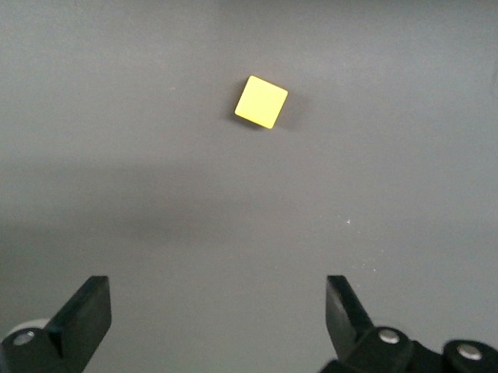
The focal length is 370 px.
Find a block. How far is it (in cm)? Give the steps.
Location: (261, 101)
Edges: (250, 123), (270, 81)
Size in the image = √((270 - 250)² + (123 - 81)²) = 47 px
Actual size ≈ 5.5 cm
Distance from the camera = focal length · actual size / size in the image = 370 · 5.5 / 47 = 43.3 cm
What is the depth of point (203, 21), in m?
0.48
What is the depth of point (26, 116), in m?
0.51
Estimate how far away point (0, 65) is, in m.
0.50
